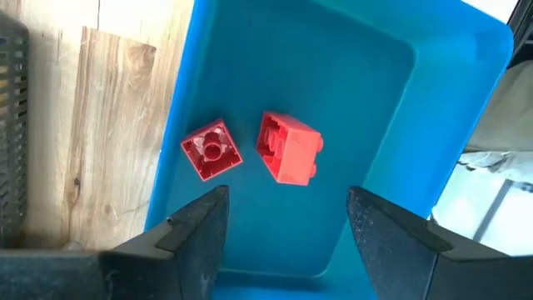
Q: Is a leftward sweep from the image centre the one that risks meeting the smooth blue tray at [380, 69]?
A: No
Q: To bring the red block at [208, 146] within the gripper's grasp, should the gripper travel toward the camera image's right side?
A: No
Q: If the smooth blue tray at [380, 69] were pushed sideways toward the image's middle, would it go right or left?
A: Left
